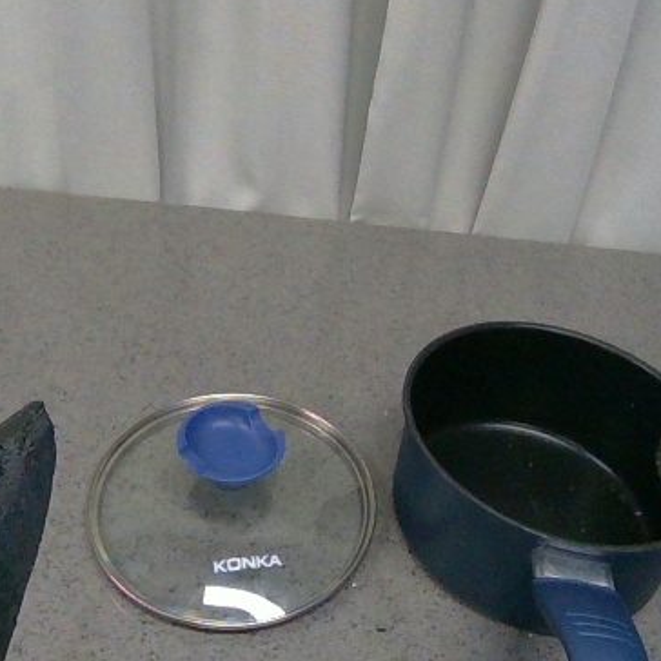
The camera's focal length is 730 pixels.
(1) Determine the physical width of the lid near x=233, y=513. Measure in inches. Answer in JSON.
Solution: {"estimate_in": 6.5}
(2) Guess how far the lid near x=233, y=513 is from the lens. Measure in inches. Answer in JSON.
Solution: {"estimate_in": 16.5}
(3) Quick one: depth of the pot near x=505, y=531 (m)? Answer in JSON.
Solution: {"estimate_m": 0.325}
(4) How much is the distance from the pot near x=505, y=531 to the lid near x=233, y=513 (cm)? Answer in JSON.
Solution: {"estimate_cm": 16.2}
